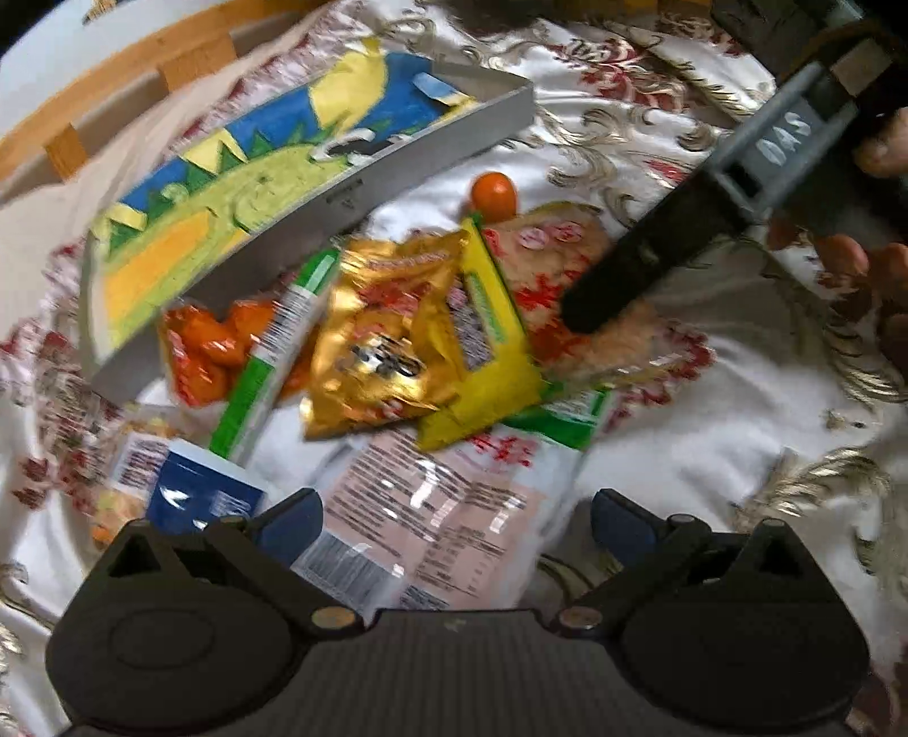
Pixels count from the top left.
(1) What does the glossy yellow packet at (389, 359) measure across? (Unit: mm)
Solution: 55
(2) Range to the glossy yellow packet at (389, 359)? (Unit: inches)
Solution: 6.1
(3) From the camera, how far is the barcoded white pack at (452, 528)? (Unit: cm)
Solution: 14.6
